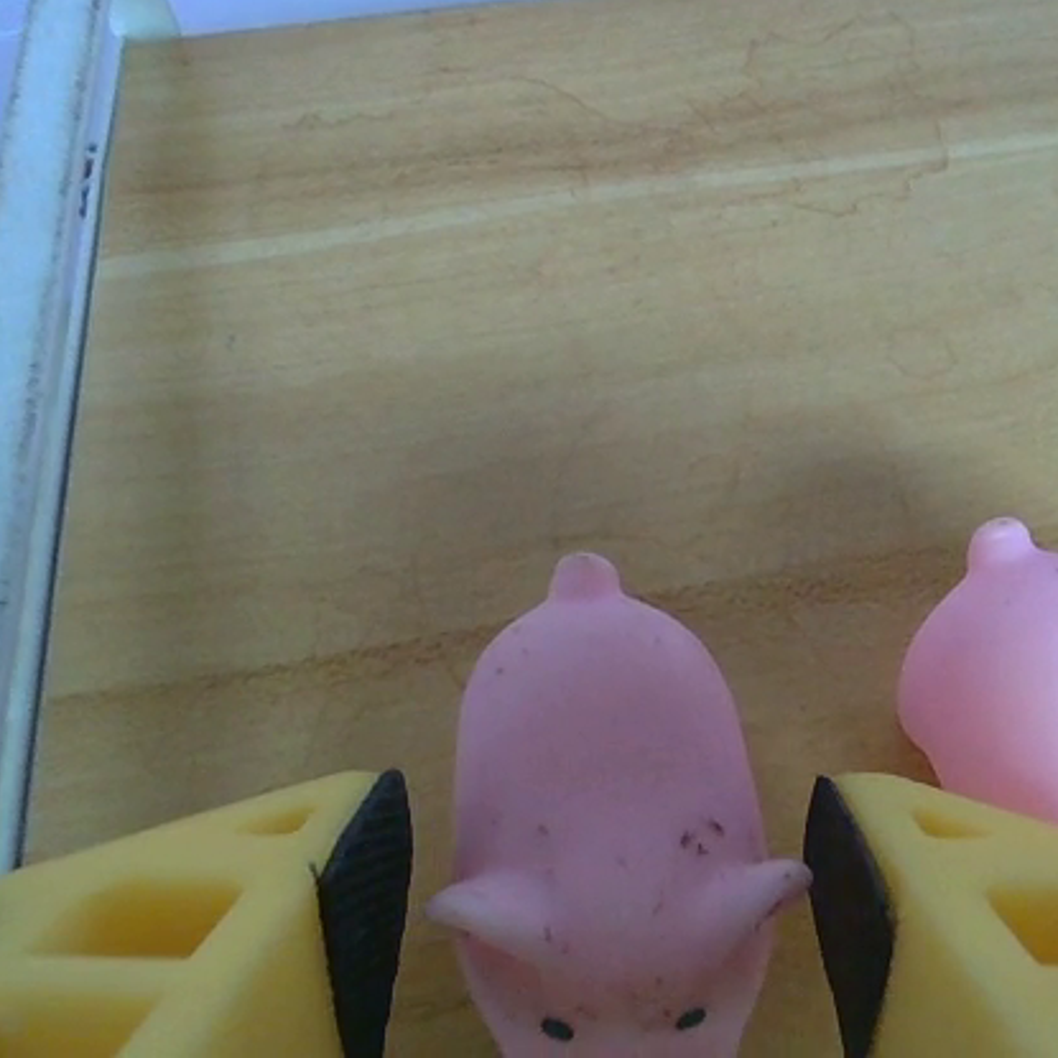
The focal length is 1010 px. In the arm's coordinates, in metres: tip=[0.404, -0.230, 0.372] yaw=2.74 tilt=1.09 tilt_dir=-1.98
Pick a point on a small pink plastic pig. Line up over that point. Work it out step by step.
Small pink plastic pig: pixel (613, 898)
Spot straight below the gripper: (610, 758)
Error right in the picture ~ 0.000 m
Error up in the picture ~ -0.013 m
Picture right, in the arm's axes = (cos(yaw), sin(yaw)) = (cos(2.74), sin(2.74)) = (-0.920, 0.391)
Picture up, in the arm's axes = (-sin(yaw), cos(yaw)) = (-0.391, -0.920)
Move = error right * picture right + error up * picture up = 0.000 * (-0.920, 0.391) + (-0.013) * (-0.391, -0.920) = (0.005, 0.012) m
Target = tip + move = (0.404, -0.230) + (0.005, 0.012) = (0.409, -0.218) m
Distance to move = sqrt(0.005**2 + 0.012**2) = 0.013 m
Lined up before the move (within 0.02 m)? 0.013 < 0.02, so yes
